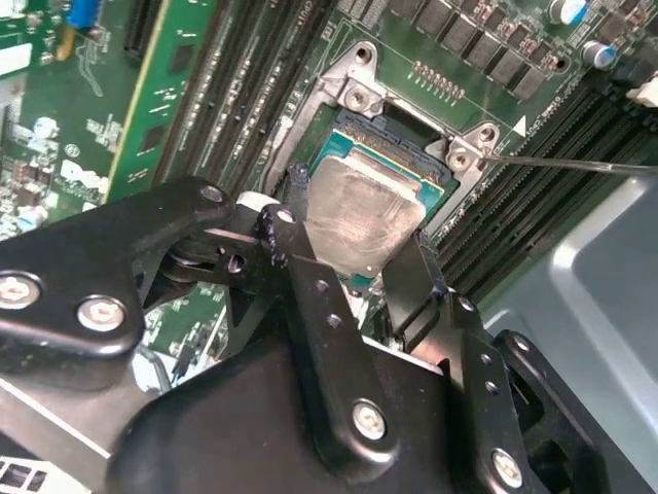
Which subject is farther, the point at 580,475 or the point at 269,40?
the point at 269,40

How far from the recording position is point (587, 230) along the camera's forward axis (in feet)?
0.58

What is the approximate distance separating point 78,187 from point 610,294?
0.724 ft

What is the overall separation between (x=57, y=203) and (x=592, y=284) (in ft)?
0.75

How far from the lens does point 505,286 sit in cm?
19.8

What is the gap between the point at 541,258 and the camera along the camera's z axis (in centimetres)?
18.9

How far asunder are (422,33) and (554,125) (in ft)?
0.20

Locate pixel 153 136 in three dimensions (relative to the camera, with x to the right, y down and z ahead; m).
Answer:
(-0.060, -0.038, 0.140)

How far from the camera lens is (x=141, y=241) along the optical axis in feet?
0.26

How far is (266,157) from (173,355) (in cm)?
13.6

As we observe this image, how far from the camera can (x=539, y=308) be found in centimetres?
18.1

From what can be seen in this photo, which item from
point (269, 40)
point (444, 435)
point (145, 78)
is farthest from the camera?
point (269, 40)

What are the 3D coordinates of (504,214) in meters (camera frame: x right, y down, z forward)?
(0.074, -0.013, 0.171)

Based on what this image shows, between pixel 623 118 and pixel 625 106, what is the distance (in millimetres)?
14

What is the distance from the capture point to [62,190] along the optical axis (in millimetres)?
173

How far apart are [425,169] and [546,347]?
0.295 ft

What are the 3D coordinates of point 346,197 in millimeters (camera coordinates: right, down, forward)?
(7, -16, 140)

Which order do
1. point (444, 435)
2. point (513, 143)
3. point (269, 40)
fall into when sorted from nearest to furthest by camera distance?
point (444, 435) < point (269, 40) < point (513, 143)

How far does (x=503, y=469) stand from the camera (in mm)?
66

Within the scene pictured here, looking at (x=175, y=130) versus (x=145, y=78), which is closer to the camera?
(x=145, y=78)

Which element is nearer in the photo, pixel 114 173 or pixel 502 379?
pixel 502 379

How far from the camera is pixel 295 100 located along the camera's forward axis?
0.488 feet

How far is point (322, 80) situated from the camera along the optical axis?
0.14 m
